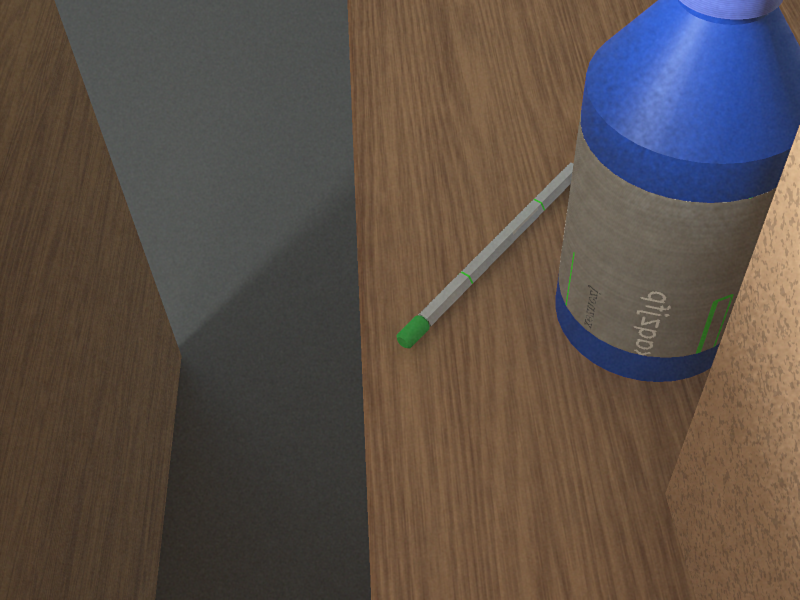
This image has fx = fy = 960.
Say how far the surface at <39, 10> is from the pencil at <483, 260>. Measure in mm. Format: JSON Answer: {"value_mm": 667}
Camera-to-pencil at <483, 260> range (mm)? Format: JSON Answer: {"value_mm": 376}
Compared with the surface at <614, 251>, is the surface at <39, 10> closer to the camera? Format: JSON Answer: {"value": false}
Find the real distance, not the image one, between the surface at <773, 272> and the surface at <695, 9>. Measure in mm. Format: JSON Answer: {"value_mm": 80}
